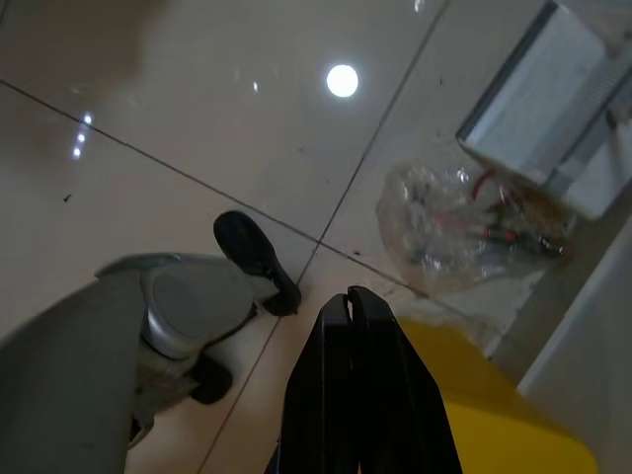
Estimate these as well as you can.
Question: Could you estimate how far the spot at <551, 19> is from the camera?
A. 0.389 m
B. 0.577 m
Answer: B. 0.577 m

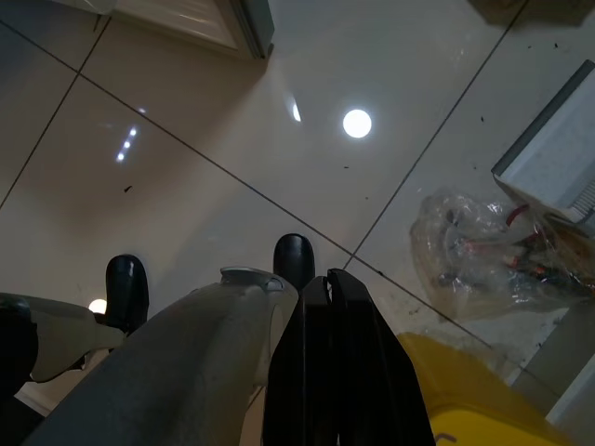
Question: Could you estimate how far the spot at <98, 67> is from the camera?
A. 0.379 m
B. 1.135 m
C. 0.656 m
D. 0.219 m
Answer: C. 0.656 m

